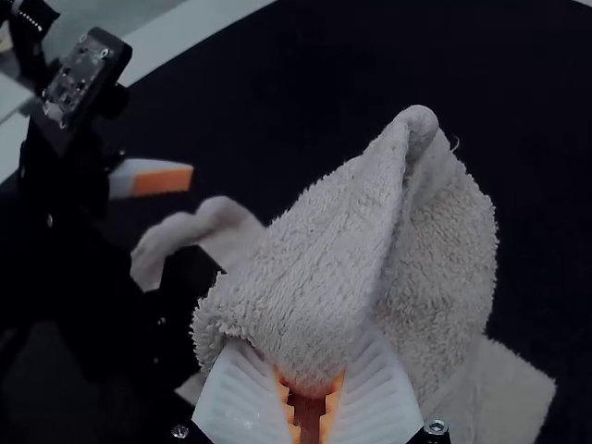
Depth reading at the spot at pixel (368,276)? Use centimeters.
11.7 cm.

Of the spot at pixel (329,149) and the spot at pixel (566,266), which lies nearer to the camera?
The spot at pixel (566,266).

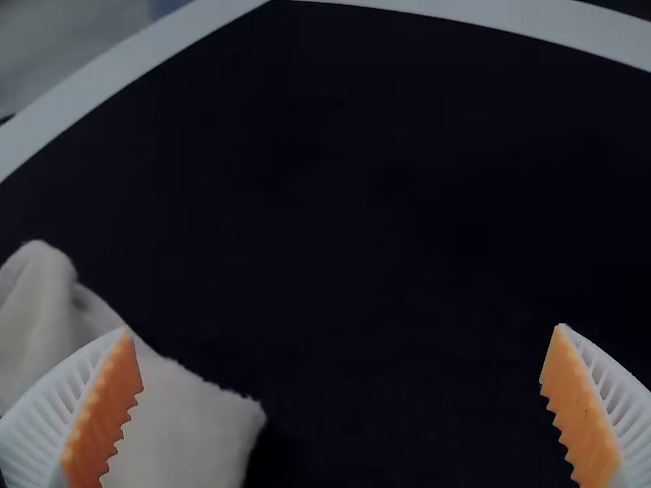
Depth reading at the spot at pixel (258,113)? Use centimeters.
52.6 cm.

Of the towel @ (183,422) and the spot at pixel (87,321), which lies nearer to the camera?
The towel @ (183,422).

